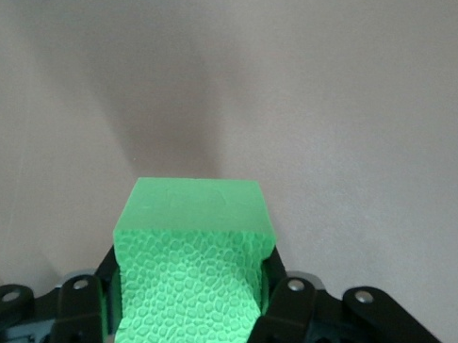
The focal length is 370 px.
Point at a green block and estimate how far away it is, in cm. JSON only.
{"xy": [193, 240], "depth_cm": 12.7}
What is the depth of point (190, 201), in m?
0.152
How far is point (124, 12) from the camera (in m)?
0.252
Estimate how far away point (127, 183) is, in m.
0.275
